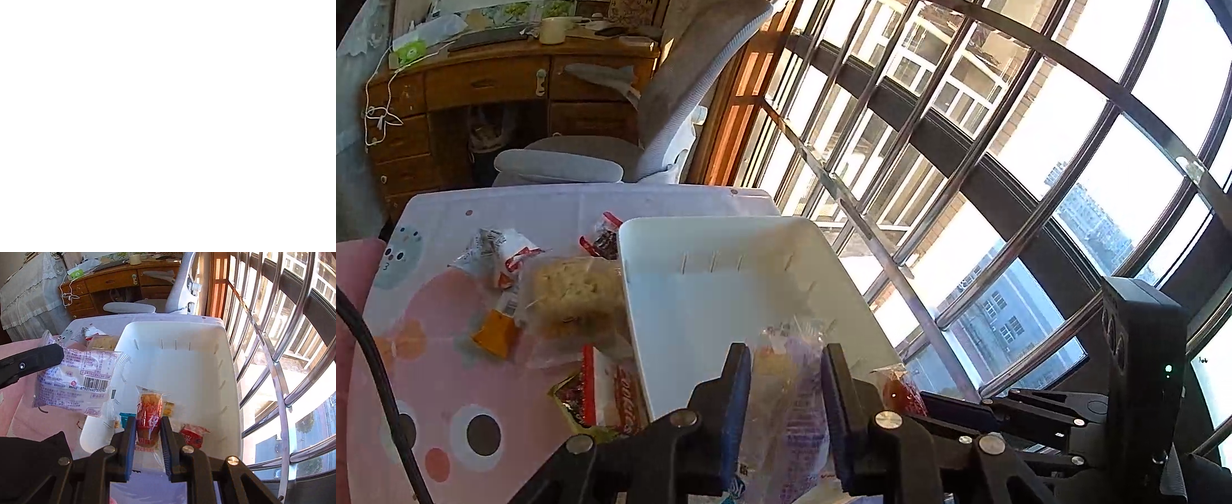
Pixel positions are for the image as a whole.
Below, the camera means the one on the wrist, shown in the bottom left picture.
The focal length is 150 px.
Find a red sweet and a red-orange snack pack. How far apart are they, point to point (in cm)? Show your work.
Red sweet: at (192, 435), depth: about 24.2 cm
Red-orange snack pack: at (149, 406), depth: about 12.1 cm
Offset in the image plane: about 10.6 cm
Depth offset = 24.2 - 12.1 = 12.1 cm
Total distance = sqrt(offset in the image plane^2 + depth offset^2) = sqrt(10.6^2 + 12.1^2) = 16.1 cm
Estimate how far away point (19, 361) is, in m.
0.08
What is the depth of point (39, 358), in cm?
9.3
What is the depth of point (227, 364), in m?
0.28
